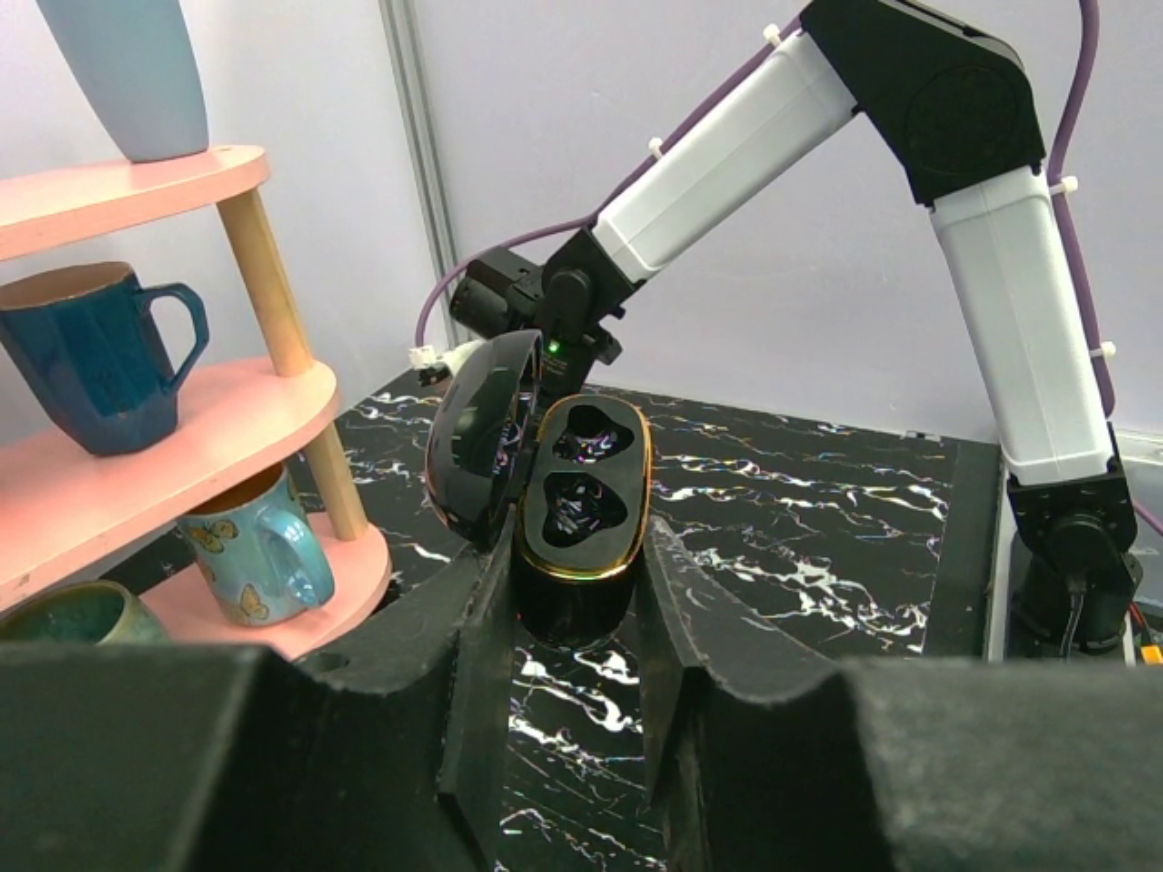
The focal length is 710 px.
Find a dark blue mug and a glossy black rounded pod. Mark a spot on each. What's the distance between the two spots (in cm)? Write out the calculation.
Dark blue mug: pixel (79, 331), depth ~ 41.7 cm
Glossy black rounded pod: pixel (584, 507), depth ~ 13.2 cm
Difference across the image ~ 31.0 cm
Depth difference = 41.7 - 13.2 = 28.5 cm
Straight-line distance = sqrt(difference across the image**2 + depth difference**2) = sqrt(31.0**2 + 28.5**2) = 42.1 cm
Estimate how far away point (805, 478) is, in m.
0.70
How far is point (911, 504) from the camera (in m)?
0.65
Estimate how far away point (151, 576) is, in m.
0.66
